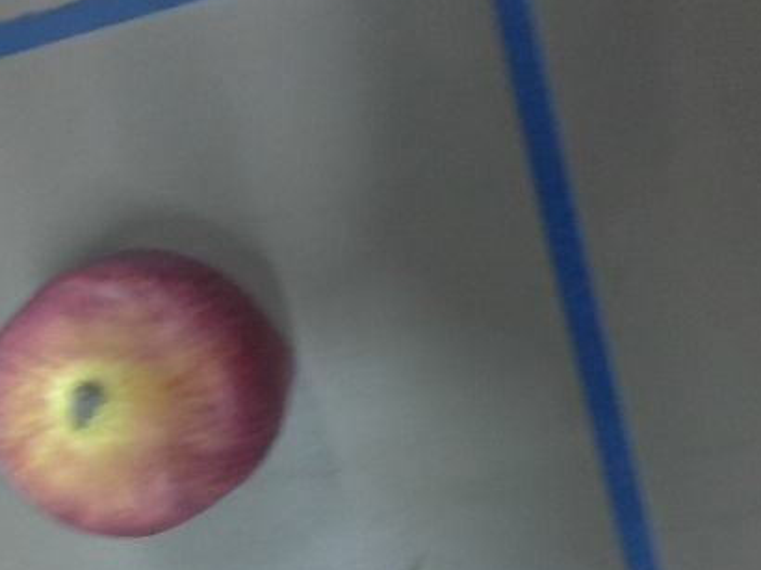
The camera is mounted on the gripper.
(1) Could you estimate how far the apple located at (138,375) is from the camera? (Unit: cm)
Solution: about 22.2 cm
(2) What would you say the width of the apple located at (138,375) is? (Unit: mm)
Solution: about 82 mm
